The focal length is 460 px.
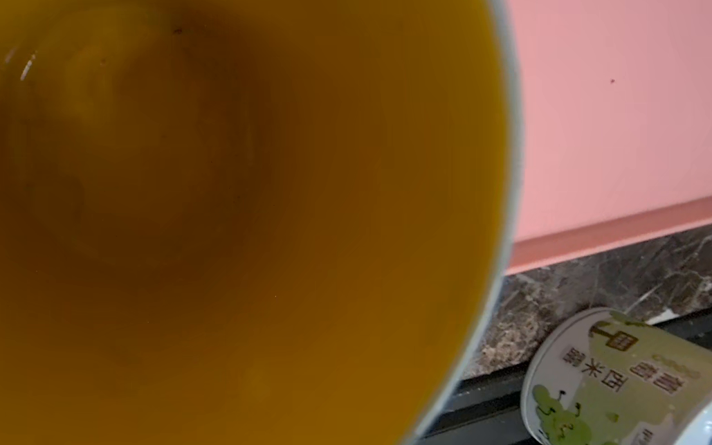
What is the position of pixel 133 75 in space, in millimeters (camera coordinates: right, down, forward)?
(-68, -42, 132)

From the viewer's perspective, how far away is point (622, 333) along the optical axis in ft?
0.801

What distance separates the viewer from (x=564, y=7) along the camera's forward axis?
211 mm

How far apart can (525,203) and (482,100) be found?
0.562 ft

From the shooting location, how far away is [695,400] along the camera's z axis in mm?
208

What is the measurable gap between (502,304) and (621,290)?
0.072m

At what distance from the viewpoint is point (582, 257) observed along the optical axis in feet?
0.840

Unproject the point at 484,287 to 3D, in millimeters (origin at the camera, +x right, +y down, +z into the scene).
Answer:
(16, 8, 66)

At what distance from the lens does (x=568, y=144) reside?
229mm

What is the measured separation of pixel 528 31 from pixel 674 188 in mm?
115

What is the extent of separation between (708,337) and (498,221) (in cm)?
31.5

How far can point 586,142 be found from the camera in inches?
9.18

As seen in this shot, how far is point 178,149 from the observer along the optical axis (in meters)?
0.144

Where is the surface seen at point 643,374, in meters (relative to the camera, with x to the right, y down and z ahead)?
(0.114, 0.060, 0.223)

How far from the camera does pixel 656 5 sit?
0.764 ft

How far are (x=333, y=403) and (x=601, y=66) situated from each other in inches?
7.99

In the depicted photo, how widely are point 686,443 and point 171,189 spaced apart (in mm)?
211

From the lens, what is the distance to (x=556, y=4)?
0.685 ft
